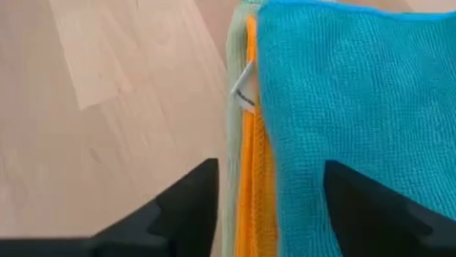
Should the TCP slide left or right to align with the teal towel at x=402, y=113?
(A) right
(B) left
A
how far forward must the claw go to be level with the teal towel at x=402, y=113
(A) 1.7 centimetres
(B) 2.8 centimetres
B
